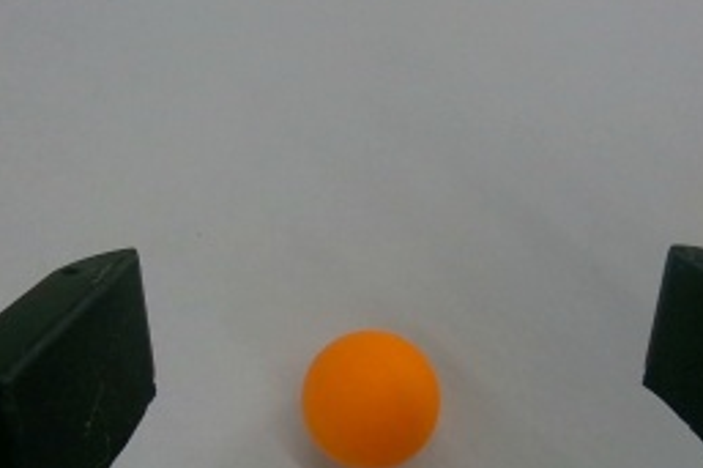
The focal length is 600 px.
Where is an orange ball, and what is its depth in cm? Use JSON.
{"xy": [373, 381], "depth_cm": 16.0}
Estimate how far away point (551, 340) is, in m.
0.205
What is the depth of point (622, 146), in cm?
24.7
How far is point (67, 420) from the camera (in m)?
0.074
